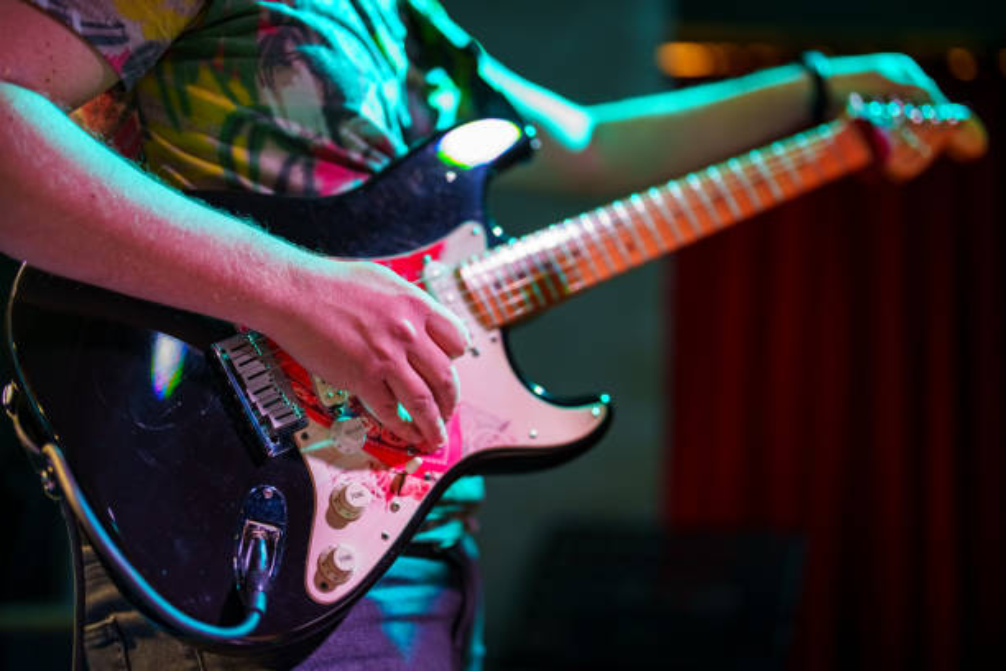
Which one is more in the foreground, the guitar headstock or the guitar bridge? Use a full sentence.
Between the guitar headstock and the guitar bridge, the one more in the foreground is the guitar bridge.
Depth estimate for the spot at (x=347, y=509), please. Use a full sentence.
The camera sees the spot at (x=347, y=509) at a depth of 99.7 centimeters.
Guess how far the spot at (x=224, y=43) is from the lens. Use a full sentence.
In camera coordinates, the spot at (x=224, y=43) has a depth of 103.6 centimeters.
